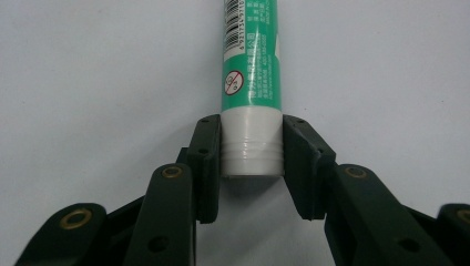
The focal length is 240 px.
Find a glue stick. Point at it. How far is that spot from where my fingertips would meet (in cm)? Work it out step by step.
Where the fingertips would meet: pixel (256, 137), depth: about 11.2 cm
Glue stick: pixel (252, 157), depth: about 8.3 cm
Ahead = object depth - fingertip depth = 8.3 - 11.2 = -2.9 cm
Right of the fingertips: about -0.4 cm
Down from the fingertips: about 0.7 cm
Straight-line distance = sqrt(ahead^2 + right^2 + down^2) = sqrt((-2.9)^2 + (-0.4)^2 + 0.7^2) = 3.0 cm
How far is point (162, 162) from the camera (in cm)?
11.2
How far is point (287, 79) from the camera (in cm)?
12.0
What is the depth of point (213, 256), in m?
0.103
